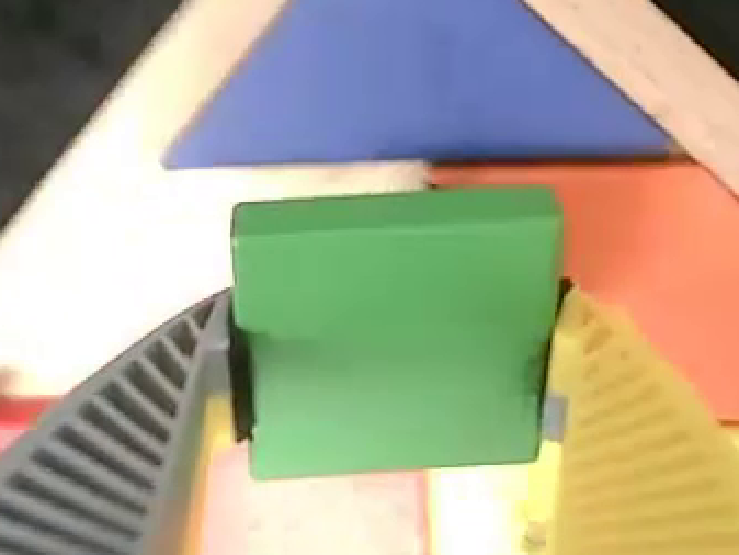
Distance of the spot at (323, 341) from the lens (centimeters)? About 11.7 centimeters.
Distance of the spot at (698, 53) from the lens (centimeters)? About 12.2 centimeters.
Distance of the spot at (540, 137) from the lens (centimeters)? About 12.8 centimeters.
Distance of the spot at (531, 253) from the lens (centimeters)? About 11.3 centimeters.
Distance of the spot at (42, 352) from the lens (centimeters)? About 14.5 centimeters.
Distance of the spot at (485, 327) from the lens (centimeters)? About 11.7 centimeters.
